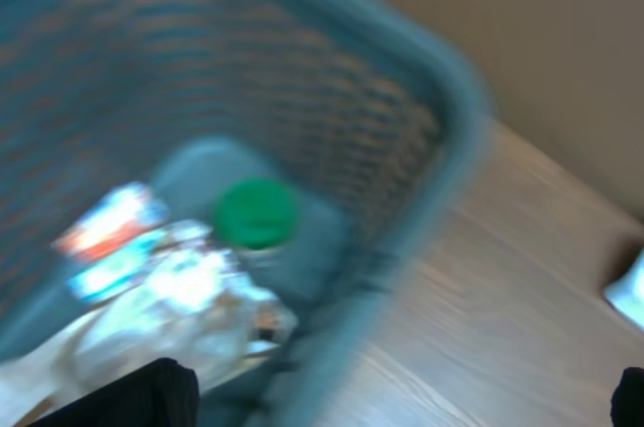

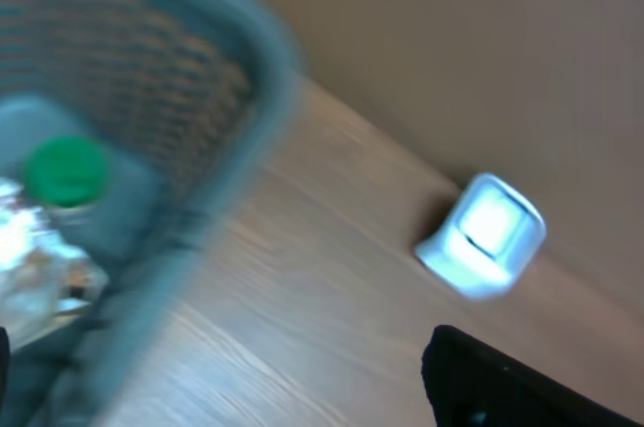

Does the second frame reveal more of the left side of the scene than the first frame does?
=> no
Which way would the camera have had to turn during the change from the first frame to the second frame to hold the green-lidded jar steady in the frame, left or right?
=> left
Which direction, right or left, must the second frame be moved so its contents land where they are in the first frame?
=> right
